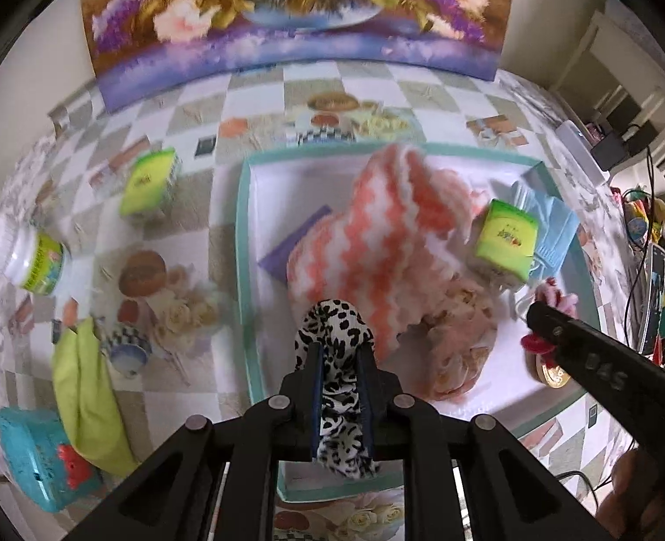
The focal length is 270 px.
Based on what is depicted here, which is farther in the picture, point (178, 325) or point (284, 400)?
point (178, 325)

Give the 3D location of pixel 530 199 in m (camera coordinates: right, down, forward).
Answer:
(0.183, -0.068, 0.194)

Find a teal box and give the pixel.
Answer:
[31, 458]

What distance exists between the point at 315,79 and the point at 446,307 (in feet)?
0.939

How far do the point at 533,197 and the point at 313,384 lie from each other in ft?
0.811

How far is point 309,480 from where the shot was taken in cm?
14.2

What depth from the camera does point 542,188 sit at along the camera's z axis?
21.6 cm

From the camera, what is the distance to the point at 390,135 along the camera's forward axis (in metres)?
0.234

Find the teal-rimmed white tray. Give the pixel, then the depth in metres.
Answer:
(245, 261), 0.166 metres

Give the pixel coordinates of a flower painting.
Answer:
(292,20)

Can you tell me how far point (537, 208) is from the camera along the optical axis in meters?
0.190

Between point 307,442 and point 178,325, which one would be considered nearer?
point 307,442

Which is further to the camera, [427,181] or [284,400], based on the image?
[427,181]

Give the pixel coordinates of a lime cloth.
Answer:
(83,383)

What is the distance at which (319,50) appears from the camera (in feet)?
0.863

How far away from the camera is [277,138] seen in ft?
0.743

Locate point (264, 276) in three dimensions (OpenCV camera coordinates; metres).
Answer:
(-0.047, 0.004, 0.184)

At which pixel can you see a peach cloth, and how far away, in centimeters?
[459, 349], 13.8 centimeters

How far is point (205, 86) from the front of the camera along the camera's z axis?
0.841ft

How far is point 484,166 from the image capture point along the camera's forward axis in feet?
0.725

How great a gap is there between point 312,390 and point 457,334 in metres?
0.096

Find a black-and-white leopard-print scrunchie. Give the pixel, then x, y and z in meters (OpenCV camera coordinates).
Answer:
[334, 331], at (0.001, 0.028, 0.120)

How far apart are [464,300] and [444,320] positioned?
25 mm
